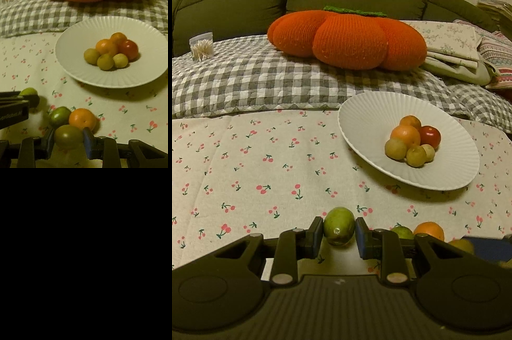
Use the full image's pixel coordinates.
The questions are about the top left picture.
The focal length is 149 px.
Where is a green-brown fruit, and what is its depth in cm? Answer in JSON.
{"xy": [68, 135], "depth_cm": 12.6}
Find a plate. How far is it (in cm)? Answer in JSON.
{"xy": [112, 25], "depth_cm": 29.6}
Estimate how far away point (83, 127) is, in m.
0.181
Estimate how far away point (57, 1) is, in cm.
36.4
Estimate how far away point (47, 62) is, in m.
0.300
